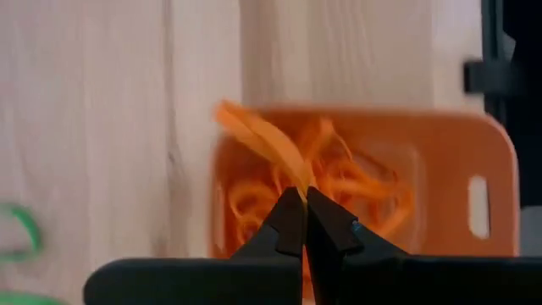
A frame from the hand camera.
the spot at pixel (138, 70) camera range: 165 mm
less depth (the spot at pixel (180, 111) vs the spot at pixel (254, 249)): the spot at pixel (254, 249)
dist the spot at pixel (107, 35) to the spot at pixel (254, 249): 166 mm
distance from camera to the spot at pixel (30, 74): 154 mm
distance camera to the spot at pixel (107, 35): 162 mm
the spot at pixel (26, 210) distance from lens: 154 mm
